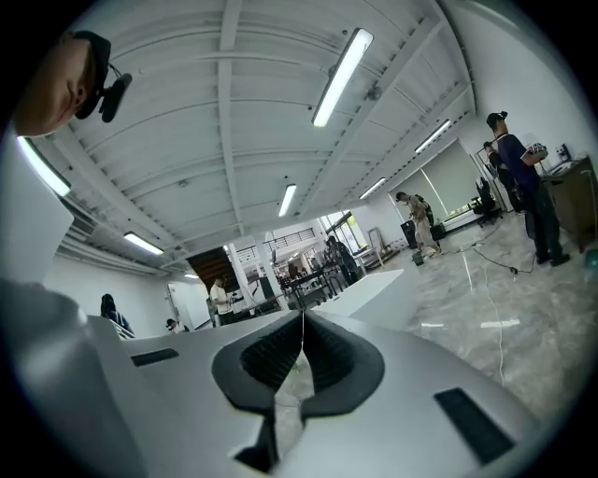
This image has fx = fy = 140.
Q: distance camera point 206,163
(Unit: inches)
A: 62.8 in
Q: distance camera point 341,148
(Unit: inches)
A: 88.2 in
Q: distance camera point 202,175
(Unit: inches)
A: 67.9 in
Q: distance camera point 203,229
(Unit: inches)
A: 119.3 in
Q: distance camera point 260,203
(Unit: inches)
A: 125.7 in
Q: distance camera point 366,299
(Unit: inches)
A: 49.7 in
